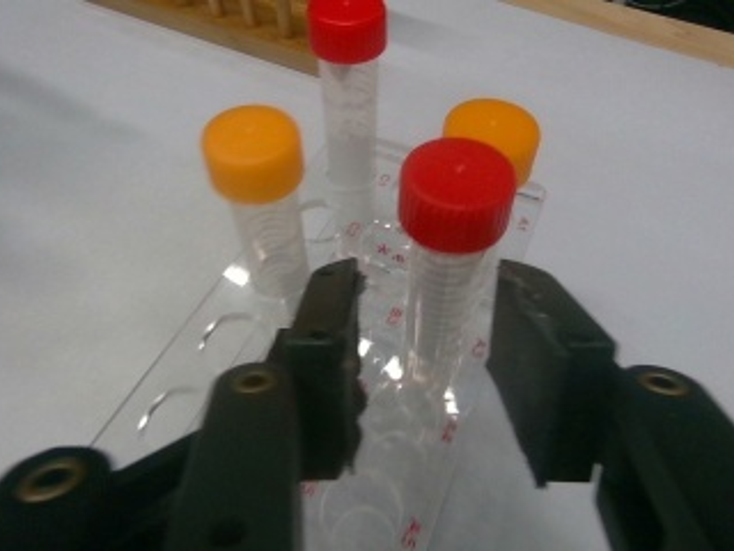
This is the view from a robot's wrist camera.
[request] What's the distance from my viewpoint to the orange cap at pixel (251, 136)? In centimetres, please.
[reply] 10.3 centimetres.
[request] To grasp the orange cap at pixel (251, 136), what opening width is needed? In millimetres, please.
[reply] 20 millimetres.
